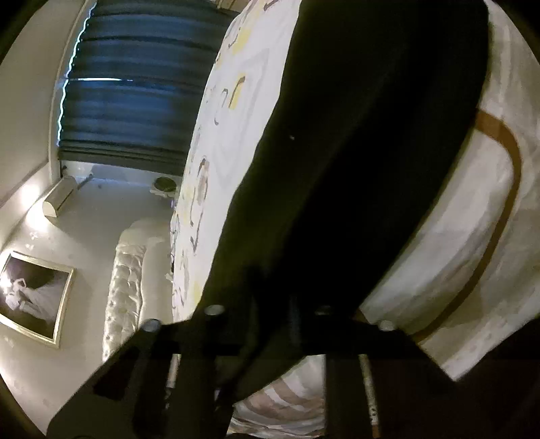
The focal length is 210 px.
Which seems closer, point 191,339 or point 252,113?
point 191,339

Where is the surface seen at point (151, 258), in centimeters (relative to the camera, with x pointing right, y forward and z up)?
(-98.5, 150.1, -32.6)

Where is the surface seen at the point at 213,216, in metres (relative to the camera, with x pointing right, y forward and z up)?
(-0.094, 0.338, 0.003)

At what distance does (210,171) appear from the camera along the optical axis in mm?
421

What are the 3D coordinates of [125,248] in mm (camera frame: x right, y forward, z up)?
(-1321, 1555, -271)

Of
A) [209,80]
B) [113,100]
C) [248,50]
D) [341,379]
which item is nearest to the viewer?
[341,379]

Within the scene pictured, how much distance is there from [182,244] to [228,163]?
668 millimetres

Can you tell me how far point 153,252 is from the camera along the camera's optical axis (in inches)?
61.20

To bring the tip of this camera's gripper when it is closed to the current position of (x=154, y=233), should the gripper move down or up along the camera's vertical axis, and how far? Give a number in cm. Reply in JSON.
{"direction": "down", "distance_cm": 10.5}

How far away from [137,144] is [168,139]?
50.0 cm

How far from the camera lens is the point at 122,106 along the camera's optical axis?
2.087 m

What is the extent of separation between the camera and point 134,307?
114.9 centimetres

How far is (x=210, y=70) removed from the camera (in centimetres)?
229.2

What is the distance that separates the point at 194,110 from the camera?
257.4 cm

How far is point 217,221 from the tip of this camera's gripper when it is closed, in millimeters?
204

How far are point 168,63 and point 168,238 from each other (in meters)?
2.373

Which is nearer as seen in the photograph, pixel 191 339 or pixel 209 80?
pixel 191 339

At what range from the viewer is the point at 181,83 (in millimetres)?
2258

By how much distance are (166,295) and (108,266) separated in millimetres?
927

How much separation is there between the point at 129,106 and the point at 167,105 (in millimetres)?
602

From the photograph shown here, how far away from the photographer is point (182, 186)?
4.667 feet

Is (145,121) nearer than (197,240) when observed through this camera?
No

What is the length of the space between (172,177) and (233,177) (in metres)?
3.062

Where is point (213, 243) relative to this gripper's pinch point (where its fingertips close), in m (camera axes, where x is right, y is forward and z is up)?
(-0.091, 0.194, -0.004)

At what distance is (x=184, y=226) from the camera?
2.756 ft

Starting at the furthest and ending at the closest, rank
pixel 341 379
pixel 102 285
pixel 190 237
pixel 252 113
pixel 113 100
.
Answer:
pixel 113 100, pixel 102 285, pixel 190 237, pixel 252 113, pixel 341 379

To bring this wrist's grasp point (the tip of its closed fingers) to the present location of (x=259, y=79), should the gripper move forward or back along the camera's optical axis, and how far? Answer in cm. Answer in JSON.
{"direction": "forward", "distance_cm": 9.7}
